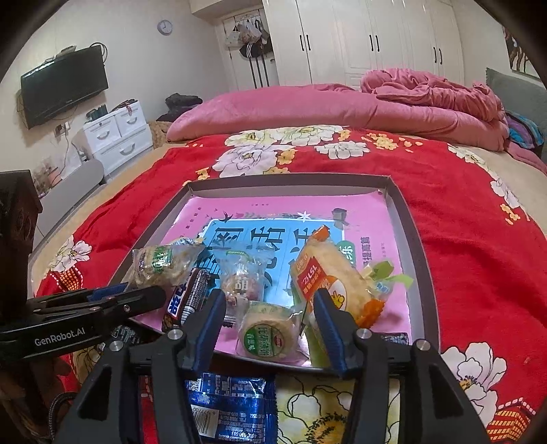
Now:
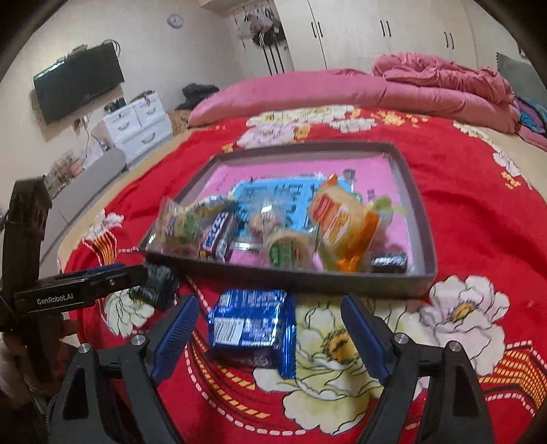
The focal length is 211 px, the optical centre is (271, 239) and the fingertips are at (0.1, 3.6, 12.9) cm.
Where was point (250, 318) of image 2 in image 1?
[225, 410]
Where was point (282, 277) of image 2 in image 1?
[261, 367]
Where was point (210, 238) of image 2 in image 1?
[175, 301]
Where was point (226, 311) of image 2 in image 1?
[198, 398]
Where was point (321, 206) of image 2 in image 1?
[309, 272]
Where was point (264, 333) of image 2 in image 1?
[242, 428]
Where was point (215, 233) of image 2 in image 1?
[181, 295]
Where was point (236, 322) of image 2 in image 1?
[210, 412]
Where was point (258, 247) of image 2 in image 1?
[231, 319]
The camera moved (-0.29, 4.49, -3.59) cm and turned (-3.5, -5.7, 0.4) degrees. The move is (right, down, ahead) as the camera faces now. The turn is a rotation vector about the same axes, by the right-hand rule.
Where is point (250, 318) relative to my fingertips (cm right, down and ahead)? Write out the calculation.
In image 1: (225, 410)
Lens distortion: too large to triangulate
Estimated depth: about 14.3 cm
Right of the camera: about -1.5 cm
Down from the camera: about 5.7 cm
From the fingertips = (right, down, depth) - fingertips = (-1.5, 5.7, 14.3) - (0.1, 3.6, 12.9) = (-1.6, 2.1, 1.4) cm
Is that point where the fingertips would close? no
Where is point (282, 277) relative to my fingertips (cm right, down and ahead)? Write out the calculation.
In image 1: (261, 367)
Lens distortion: too large to triangulate
Estimated depth: about 15.6 cm
Right of the camera = (x - centre x) * depth / focal length = (282 - 271) * 15.6 / 211 = 0.8 cm
Down from the camera = (y - centre y) * depth / focal length = (277 - 239) * 15.6 / 211 = 2.8 cm
From the fingertips = (right, down, depth) - fingertips = (0.8, 2.8, 15.6) - (0.1, 3.6, 12.9) = (0.7, -0.8, 2.7) cm
Is that point where the fingertips would close? no
